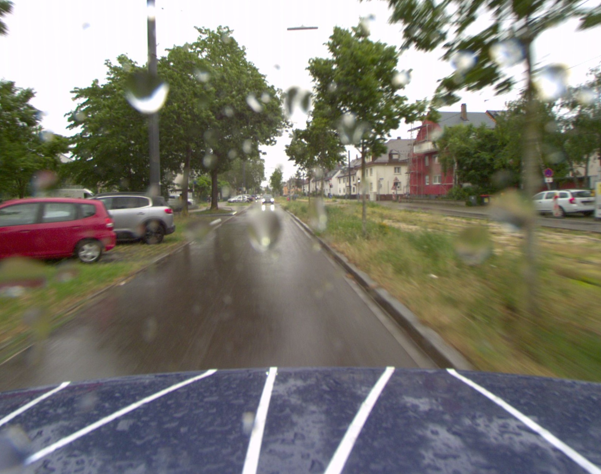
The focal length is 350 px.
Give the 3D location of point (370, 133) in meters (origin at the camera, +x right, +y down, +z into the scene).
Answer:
(1.79, -2.71, 8.88)

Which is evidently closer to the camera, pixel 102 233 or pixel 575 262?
pixel 102 233

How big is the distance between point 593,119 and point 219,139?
2365 centimetres

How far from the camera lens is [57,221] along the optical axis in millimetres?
7254

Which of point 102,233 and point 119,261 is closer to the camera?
point 102,233

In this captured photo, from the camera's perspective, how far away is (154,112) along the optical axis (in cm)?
1337

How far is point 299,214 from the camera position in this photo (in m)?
21.7

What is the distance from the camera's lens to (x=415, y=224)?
58.3 ft

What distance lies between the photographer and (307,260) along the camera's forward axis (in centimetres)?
855

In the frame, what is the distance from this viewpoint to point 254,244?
11593 mm

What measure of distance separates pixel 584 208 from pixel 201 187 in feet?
163

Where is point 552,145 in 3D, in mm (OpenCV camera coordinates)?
(16536, -6163, 23675)

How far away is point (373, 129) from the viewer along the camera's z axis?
28.5ft

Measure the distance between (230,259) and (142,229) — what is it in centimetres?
348

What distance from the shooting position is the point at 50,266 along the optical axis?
26.1 feet

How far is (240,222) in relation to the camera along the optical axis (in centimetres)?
2016

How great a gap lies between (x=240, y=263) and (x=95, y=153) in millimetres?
23246

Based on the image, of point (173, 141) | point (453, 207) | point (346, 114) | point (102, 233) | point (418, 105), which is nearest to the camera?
point (102, 233)

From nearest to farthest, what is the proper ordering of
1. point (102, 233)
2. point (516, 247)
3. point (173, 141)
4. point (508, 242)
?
1. point (102, 233)
2. point (516, 247)
3. point (508, 242)
4. point (173, 141)

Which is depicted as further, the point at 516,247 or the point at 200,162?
the point at 200,162

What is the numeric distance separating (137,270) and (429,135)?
47.5m

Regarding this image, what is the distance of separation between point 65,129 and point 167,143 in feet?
40.4

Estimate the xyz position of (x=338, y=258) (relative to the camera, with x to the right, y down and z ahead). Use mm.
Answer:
(845, 458, 8290)
